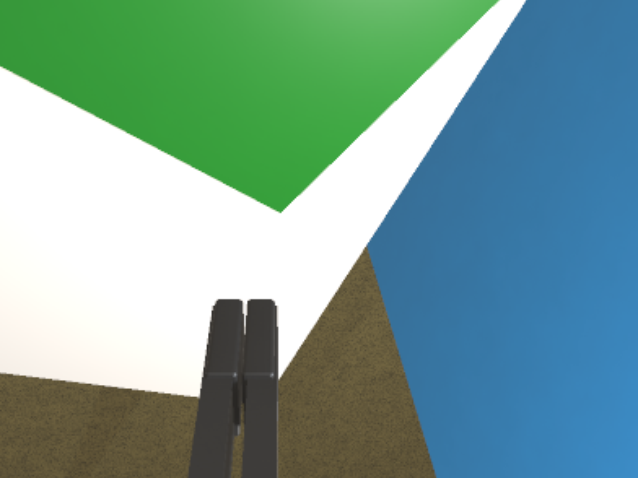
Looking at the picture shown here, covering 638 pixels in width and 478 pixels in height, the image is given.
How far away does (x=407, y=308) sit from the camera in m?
1.10

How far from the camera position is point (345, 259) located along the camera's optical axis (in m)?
0.73

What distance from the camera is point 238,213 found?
2.168ft

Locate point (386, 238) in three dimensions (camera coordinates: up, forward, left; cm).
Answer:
(0.3, 119.9, -11.4)

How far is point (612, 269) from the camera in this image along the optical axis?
0.75 meters

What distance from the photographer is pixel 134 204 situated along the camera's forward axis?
2.069 feet

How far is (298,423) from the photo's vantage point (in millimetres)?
2596

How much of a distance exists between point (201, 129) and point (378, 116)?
0.15 m

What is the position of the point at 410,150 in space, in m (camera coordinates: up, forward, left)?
(0.082, 0.640, -0.083)

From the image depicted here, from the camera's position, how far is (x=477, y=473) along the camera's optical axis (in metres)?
0.89

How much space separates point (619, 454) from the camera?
0.71m

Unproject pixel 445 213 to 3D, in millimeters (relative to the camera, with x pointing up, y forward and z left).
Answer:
(39, 1051, -185)

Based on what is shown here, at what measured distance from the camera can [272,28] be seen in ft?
1.72
